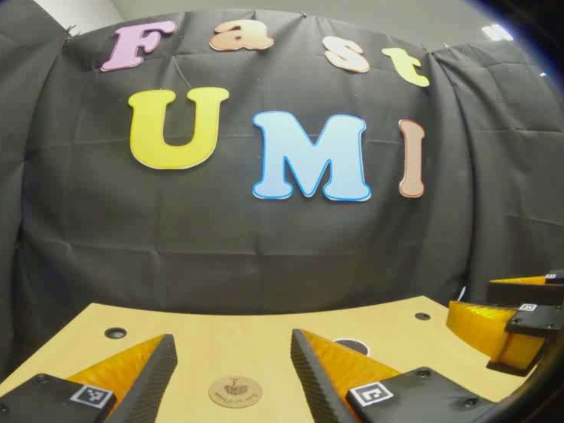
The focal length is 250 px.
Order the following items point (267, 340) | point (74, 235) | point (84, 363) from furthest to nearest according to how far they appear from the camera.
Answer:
point (74, 235), point (267, 340), point (84, 363)

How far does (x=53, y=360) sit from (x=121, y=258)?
1.616 feet

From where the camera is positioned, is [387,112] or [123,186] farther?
[387,112]

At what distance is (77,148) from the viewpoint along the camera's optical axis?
2.242 ft

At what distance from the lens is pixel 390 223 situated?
36.14 inches

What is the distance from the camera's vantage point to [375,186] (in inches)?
35.35

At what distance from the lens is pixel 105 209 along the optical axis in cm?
69.9

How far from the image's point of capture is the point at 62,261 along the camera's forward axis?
632 millimetres

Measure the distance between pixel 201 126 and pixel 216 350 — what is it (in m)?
0.813

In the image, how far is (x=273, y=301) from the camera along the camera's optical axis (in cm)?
80.6

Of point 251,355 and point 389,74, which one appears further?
point 389,74

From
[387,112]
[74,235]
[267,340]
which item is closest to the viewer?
[267,340]

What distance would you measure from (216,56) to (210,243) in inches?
35.73

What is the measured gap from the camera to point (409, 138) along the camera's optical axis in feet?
2.964

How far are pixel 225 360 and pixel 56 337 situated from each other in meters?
0.456

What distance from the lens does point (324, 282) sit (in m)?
0.851

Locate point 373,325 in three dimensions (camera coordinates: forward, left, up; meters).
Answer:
(0.651, -0.307, -0.386)

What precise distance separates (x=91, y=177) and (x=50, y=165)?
249mm

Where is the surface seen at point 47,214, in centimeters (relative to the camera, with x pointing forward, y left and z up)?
(62.9, 90.5, 0.3)

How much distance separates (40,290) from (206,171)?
922 millimetres

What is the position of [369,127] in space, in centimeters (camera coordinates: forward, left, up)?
(89.7, -36.8, 38.0)

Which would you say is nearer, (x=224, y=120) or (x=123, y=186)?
(x=123, y=186)

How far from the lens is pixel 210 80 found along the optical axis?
82.6cm
